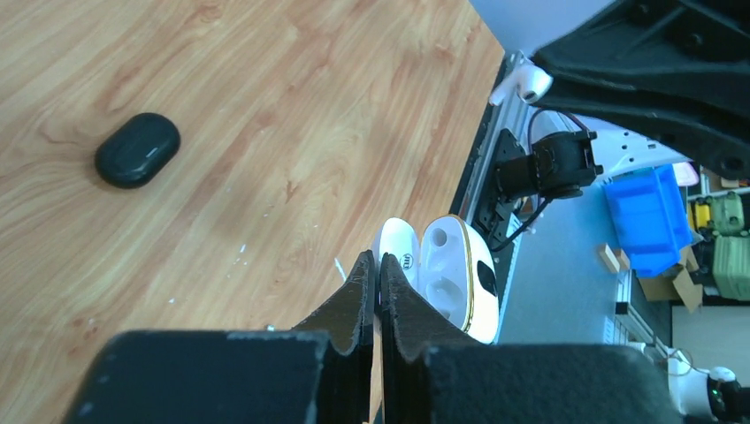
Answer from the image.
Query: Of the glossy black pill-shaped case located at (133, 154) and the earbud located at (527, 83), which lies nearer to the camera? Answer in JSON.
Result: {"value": "earbud"}
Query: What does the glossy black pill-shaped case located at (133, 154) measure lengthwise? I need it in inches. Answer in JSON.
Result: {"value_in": 2.5}
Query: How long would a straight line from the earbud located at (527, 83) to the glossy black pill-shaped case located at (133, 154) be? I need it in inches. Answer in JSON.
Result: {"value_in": 10.6}
